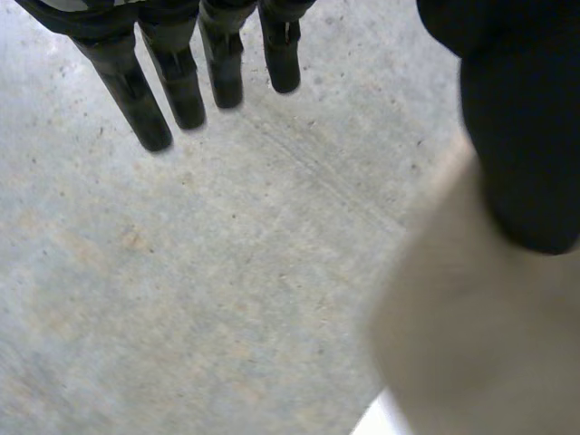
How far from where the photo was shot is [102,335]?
0.473 m

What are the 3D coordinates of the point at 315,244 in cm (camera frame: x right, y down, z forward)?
(3.6, 3.4, 52.1)

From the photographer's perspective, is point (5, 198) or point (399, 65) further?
point (399, 65)

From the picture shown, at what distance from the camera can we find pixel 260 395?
48.6 cm

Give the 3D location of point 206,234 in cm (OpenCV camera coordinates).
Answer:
(-12.0, 1.9, 50.5)

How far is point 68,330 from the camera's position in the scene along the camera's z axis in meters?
0.469

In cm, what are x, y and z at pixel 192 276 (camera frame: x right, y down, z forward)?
(-13.7, 7.9, 49.6)

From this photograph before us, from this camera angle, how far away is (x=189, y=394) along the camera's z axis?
476 mm

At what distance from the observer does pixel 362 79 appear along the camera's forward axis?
56.2cm

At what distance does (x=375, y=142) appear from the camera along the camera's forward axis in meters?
0.551

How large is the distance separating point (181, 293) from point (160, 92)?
29.3 cm

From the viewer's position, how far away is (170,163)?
51.3cm

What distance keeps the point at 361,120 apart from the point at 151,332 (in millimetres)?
435

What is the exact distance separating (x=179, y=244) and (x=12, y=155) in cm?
26.2

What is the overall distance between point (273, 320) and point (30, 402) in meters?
0.327

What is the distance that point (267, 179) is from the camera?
0.525 m

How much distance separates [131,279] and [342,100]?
0.407 m

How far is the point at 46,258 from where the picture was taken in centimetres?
47.7
